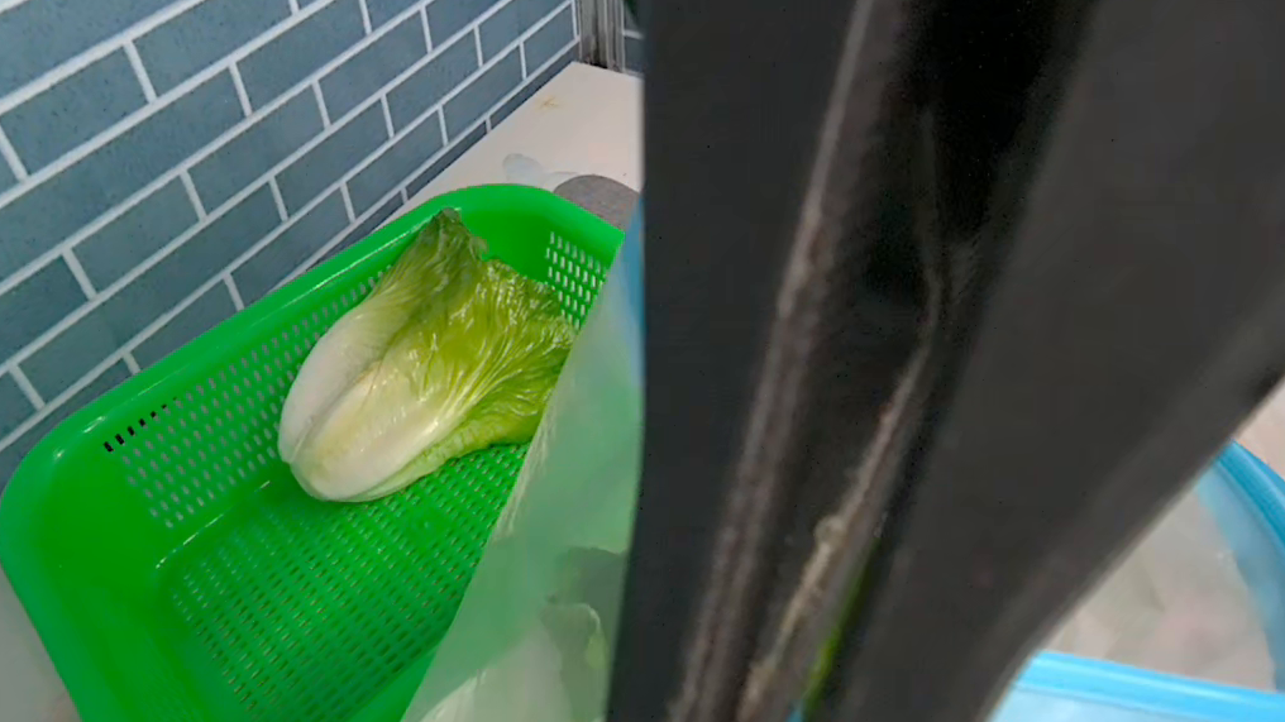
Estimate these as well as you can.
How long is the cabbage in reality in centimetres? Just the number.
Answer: 16.4
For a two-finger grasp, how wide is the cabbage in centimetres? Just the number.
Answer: 10.9
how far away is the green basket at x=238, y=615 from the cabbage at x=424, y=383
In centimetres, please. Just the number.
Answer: 16.3
